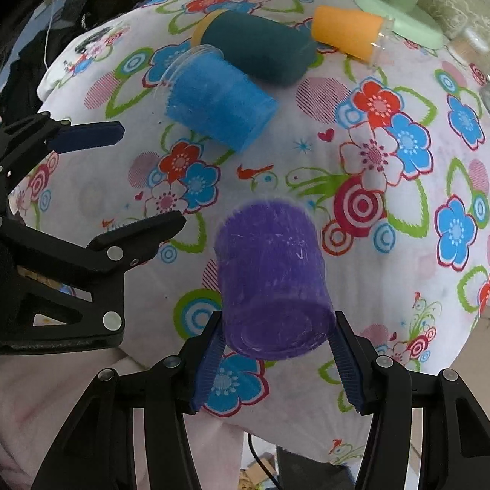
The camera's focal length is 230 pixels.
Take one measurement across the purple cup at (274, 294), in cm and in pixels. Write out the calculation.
True span: about 8.3 cm
Edges: (258, 201), (285, 358)
Apparent span = sqrt((285 - 258)^2 + (358 - 201)^2) = 159 px
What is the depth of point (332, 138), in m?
0.191
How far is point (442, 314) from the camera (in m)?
0.212
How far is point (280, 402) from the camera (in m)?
0.204
